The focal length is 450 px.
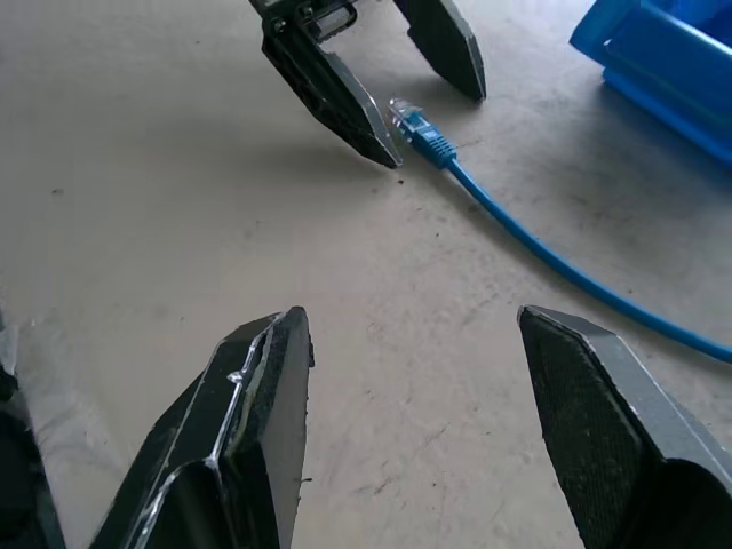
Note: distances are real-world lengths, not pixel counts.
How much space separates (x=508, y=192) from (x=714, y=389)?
0.339 ft

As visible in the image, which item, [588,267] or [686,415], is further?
[588,267]

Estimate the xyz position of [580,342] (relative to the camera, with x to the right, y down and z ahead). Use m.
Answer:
(0.037, 0.011, 0.076)

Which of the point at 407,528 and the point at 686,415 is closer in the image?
the point at 686,415

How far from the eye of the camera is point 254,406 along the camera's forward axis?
0.212 ft

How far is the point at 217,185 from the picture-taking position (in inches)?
7.93

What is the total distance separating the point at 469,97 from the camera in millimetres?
226

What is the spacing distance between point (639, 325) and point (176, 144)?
212 mm

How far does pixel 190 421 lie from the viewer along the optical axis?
63 mm

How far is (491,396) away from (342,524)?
6.3cm

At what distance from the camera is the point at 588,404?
0.071 meters

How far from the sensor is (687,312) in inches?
6.54

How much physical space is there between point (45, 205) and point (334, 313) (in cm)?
14.0

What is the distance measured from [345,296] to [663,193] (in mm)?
146

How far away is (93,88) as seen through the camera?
237 millimetres

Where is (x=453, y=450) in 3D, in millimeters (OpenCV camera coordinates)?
(30, 57, 145)

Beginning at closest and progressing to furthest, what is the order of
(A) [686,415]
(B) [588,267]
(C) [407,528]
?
(A) [686,415], (C) [407,528], (B) [588,267]

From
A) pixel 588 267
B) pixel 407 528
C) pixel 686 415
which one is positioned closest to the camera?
pixel 686 415

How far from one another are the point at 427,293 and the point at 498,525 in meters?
0.080

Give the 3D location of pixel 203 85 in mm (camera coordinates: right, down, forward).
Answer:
(-82, -99, 234)

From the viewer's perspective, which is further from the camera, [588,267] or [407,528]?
[588,267]

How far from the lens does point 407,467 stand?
14.3cm

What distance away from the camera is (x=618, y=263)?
177mm
